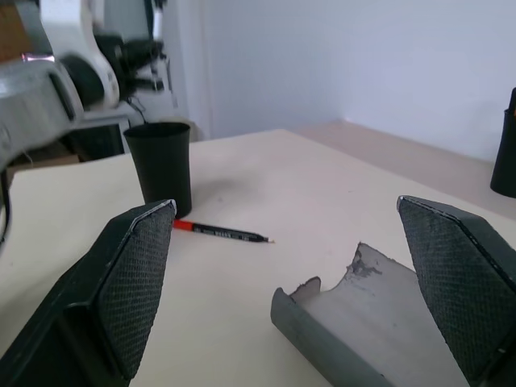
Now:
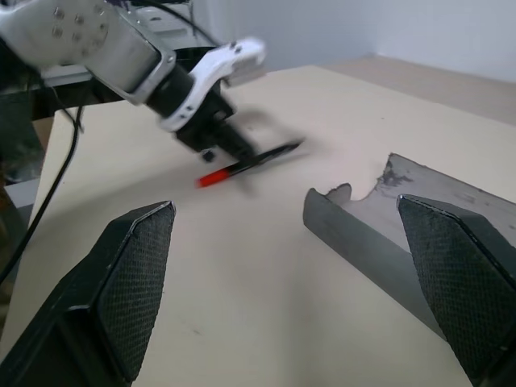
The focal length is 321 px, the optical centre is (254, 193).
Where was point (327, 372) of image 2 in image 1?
out of view
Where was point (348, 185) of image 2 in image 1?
[317, 278]
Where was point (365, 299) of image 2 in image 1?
out of view
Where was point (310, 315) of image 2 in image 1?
out of view
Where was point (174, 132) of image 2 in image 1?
hidden
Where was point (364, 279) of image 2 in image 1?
out of view
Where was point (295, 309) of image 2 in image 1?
out of view
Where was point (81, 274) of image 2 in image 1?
on the gripper
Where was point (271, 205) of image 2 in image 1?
[238, 298]
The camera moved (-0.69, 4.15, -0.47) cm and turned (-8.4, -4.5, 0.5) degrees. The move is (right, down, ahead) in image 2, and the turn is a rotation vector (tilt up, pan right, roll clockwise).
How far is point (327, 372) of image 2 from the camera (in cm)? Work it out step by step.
Same point in image 1: out of view, so can't triangulate
Estimated depth ≈ 18.0 cm
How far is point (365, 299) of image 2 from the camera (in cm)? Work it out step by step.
Same point in image 1: out of view, so can't triangulate
Estimated depth ≈ 22.1 cm
